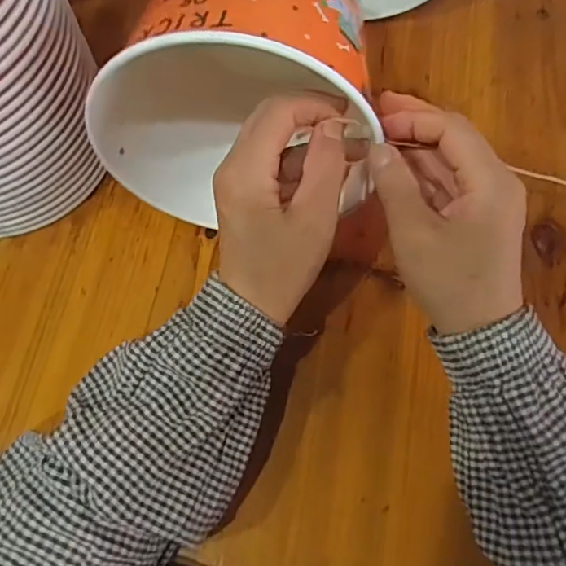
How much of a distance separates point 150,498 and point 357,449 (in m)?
0.126

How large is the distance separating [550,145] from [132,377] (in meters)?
0.330

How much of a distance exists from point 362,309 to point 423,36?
23.7cm

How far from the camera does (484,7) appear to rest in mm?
437

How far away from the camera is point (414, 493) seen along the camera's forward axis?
32.5cm

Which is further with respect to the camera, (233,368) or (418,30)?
(418,30)

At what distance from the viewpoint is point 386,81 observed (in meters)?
0.417

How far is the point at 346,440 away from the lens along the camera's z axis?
0.335 metres

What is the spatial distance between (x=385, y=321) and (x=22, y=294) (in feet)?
0.790

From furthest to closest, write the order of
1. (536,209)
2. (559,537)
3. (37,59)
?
(536,209), (37,59), (559,537)

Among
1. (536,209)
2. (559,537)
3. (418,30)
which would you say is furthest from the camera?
(418,30)

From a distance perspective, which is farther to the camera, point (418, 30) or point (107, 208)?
point (418, 30)

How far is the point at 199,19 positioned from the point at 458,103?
233 millimetres

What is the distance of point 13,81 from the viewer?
31.4 centimetres

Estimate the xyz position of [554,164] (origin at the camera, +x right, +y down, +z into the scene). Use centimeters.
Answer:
(19.5, -8.6, 39.2)

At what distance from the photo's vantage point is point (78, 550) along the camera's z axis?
26.5 cm

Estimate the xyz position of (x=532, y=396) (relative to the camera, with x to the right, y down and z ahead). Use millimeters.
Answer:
(114, 51, 259)

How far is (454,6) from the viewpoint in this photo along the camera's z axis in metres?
0.439

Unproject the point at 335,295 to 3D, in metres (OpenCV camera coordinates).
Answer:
(0.034, 0.007, 0.362)

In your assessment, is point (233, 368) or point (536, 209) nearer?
point (233, 368)

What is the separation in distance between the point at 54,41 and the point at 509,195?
279 millimetres

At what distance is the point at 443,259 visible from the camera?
0.262 metres

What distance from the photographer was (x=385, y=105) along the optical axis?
0.303m
